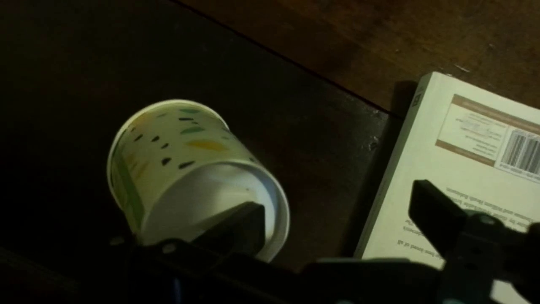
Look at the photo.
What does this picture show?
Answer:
A dim close-up of a patterned paper cup lying on its side on a dark wooden surface, with a pale book at the right and dark gripper parts along the bottom.
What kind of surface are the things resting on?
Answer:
They are resting on a dark brown wooden surface.
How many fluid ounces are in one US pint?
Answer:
16 fluid ounces
Give me the direct distance from the white book near (472, 169) to the point at (159, 75).
Answer:
The distance is about 24.0 cm.
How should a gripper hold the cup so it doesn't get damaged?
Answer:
Gently, without crushing its sides
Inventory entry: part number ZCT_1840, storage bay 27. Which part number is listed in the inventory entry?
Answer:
ZCT_1840
